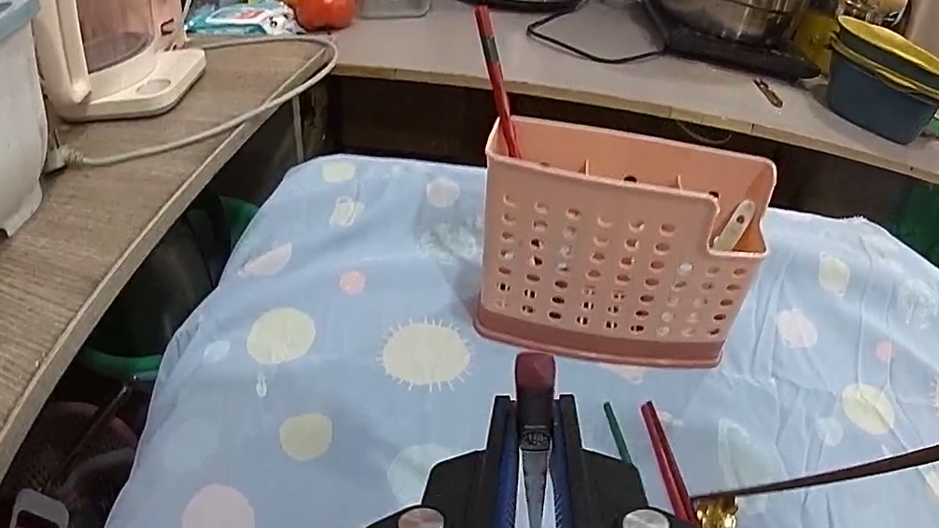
1. Is the width of the pink holder seen at (626, 254) above 70mm? Write 1 for yes and 0 for no.
1
2. Compare the pink holder seen at (626, 254) with the dark red chopstick seen at (534, 401): which one is closer to the camera?
Between the pink holder seen at (626, 254) and the dark red chopstick seen at (534, 401), the lens is nearest to the dark red chopstick.
3. Estimate the true distance between the pink holder seen at (626, 254) and the dark red chopstick seen at (534, 401). A rough figure will do.
Taking depth into account, the pink holder seen at (626, 254) and the dark red chopstick seen at (534, 401) are 245mm apart.
